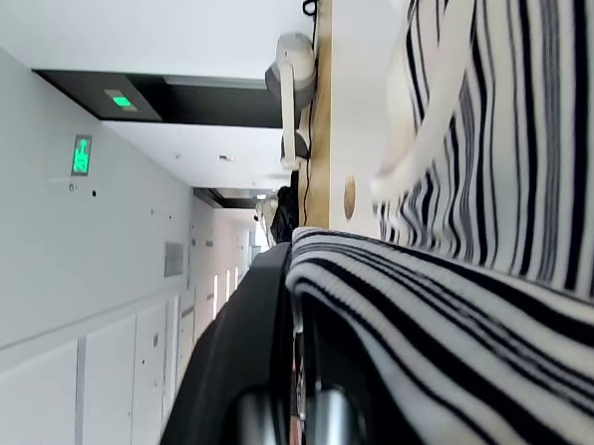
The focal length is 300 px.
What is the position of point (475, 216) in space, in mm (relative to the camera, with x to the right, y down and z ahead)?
(66, -2, 110)

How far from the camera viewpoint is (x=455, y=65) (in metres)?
0.123

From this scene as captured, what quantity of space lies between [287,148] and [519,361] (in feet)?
2.224

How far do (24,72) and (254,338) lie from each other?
112.08 inches

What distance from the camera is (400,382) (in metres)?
0.064

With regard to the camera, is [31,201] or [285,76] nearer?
[285,76]

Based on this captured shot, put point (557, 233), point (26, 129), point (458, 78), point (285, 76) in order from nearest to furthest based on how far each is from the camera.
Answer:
1. point (557, 233)
2. point (458, 78)
3. point (285, 76)
4. point (26, 129)

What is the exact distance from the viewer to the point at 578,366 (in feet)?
0.192

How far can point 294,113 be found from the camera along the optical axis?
659mm

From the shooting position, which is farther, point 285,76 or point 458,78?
point 285,76

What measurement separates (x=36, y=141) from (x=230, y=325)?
276.5 centimetres

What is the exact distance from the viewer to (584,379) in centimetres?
5.7

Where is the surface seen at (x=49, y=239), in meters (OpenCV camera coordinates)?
(-1.756, 0.123, 2.195)

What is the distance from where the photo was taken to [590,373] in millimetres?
57

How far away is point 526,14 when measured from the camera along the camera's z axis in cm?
9.2

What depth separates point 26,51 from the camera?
190.9 cm

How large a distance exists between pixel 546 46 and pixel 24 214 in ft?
8.694

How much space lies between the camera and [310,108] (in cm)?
72.6

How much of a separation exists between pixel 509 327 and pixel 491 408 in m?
0.019

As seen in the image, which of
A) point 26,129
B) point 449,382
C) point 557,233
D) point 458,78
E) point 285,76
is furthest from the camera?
point 26,129

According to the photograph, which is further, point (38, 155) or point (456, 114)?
point (38, 155)

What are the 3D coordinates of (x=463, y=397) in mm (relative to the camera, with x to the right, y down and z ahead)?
(35, 37, 61)

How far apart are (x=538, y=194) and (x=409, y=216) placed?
6.2 cm
